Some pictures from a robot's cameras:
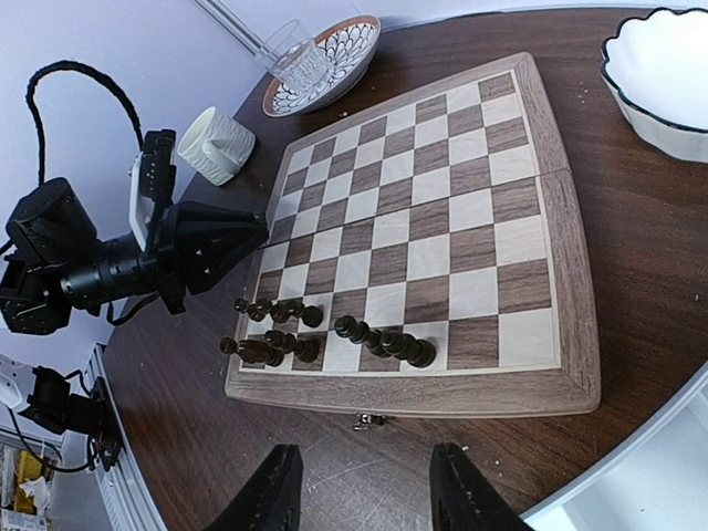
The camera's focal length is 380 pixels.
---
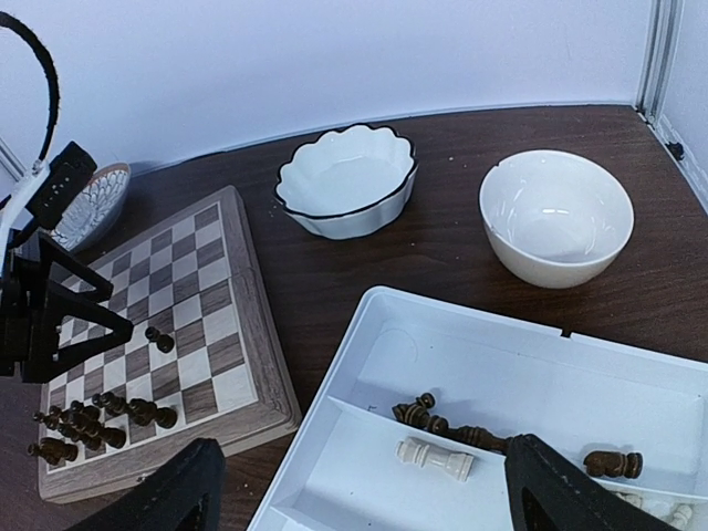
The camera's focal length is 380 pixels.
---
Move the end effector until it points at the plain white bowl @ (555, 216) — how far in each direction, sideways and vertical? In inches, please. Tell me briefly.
Just 6.4 inches right and 0.3 inches up.
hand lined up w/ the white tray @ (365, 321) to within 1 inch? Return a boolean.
False
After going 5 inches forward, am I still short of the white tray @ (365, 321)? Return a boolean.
True
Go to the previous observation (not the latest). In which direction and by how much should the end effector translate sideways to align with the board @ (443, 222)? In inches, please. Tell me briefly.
Around 2.1 inches right.
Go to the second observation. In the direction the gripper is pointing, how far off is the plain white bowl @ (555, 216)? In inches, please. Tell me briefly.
8.4 inches in the pointing direction.
